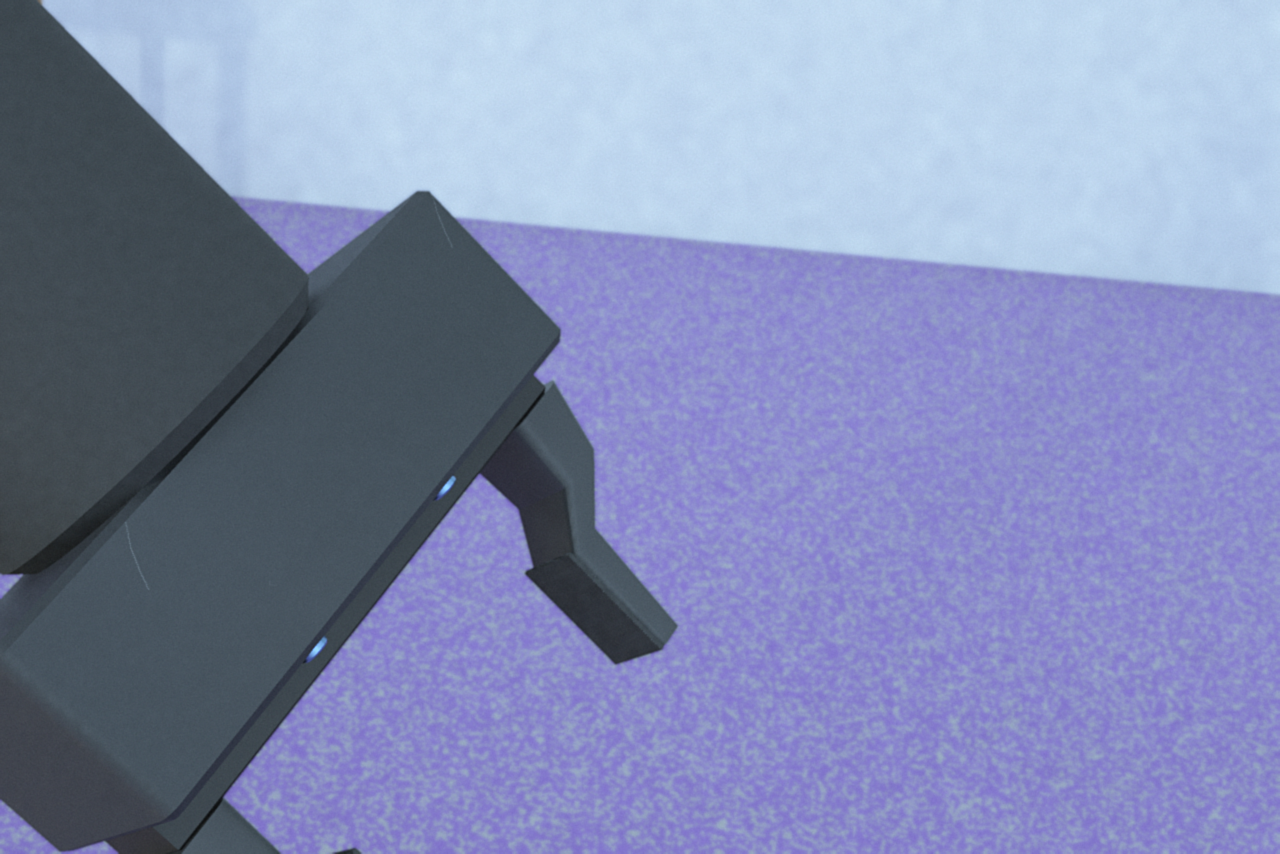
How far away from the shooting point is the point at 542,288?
105.19 inches

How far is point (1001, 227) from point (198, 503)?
8.763ft

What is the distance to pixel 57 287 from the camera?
26.7 cm

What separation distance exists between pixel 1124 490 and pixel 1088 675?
1.312 feet

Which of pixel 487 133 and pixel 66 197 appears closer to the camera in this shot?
pixel 66 197

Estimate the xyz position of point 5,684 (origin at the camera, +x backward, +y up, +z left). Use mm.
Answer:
(-260, -33, 82)

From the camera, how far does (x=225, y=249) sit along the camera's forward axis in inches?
11.18

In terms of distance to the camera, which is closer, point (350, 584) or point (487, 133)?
point (350, 584)

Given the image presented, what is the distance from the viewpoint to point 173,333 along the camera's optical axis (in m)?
0.273

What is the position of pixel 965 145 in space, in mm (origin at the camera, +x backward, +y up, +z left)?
(-2807, 391, -452)

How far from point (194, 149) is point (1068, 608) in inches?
53.86

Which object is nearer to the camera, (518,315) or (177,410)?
(177,410)

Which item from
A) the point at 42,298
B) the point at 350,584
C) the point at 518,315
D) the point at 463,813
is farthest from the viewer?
the point at 463,813

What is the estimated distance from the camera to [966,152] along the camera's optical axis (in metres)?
2.813

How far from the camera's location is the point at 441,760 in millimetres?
1807

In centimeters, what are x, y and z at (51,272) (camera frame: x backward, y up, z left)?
(-26.7, 2.0, 7.8)

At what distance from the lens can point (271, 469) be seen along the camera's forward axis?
28.6 centimetres

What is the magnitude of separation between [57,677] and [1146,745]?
179.8cm

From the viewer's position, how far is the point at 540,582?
33.9 cm

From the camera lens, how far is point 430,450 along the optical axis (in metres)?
0.302

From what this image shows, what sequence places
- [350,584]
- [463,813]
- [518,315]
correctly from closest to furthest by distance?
[350,584]
[518,315]
[463,813]

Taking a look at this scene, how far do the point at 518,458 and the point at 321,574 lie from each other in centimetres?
5.5

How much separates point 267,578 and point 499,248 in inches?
98.51
